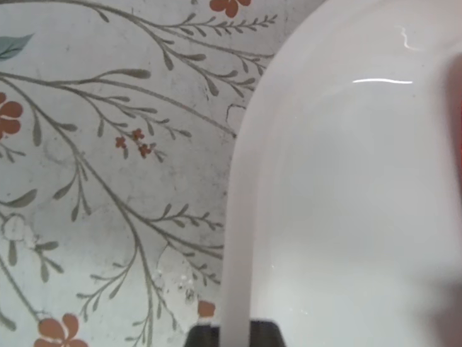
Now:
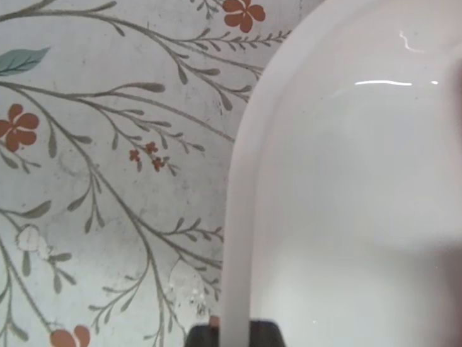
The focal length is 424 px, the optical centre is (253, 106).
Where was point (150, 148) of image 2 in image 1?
[137, 135]
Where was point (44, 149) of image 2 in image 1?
[28, 137]
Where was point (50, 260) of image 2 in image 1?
[37, 249]
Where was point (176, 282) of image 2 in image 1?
[164, 268]
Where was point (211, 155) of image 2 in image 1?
[198, 141]
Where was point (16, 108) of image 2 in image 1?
out of view
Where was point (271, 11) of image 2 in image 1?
out of view
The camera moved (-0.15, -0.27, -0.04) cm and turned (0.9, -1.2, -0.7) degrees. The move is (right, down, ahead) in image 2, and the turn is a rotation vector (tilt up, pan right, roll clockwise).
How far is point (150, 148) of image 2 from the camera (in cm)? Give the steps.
Match in image 1: (137, 135)
Lens distortion: small
Without the rotation = (137, 135) rotated by (-0.9, 1.2, 0.7) degrees = (146, 140)
Disparity in y = 140 - 148 = -8 px, too small to triangulate
Depth: about 15.2 cm
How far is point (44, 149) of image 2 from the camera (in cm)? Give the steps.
Match in image 1: (28, 137)
Lens distortion: small
Without the rotation = (28, 137) rotated by (-0.9, 1.2, 0.7) degrees = (39, 141)
Disparity in y = 141 - 149 = -8 px, too small to triangulate
Depth: about 15.2 cm
